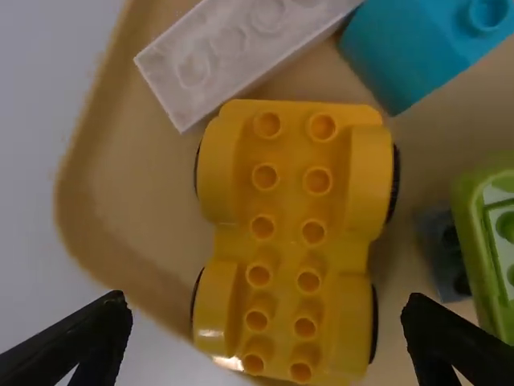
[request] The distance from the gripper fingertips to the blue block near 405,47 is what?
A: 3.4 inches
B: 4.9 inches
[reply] A
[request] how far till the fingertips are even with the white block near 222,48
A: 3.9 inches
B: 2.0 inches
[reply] B
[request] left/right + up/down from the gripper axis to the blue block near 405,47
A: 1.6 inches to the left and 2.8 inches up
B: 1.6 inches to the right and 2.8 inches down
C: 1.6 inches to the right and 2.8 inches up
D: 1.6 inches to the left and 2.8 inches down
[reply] C
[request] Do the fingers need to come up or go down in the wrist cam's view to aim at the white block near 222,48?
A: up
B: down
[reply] A
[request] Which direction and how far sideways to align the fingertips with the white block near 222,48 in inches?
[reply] 0.6 inches to the left
